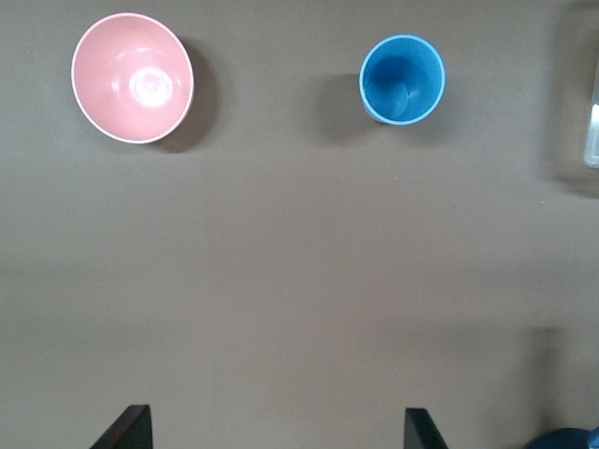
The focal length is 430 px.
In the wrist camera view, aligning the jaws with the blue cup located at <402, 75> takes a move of 4.7 in right and 9.2 in up.
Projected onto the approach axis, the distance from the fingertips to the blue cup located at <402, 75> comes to 14.1 in.
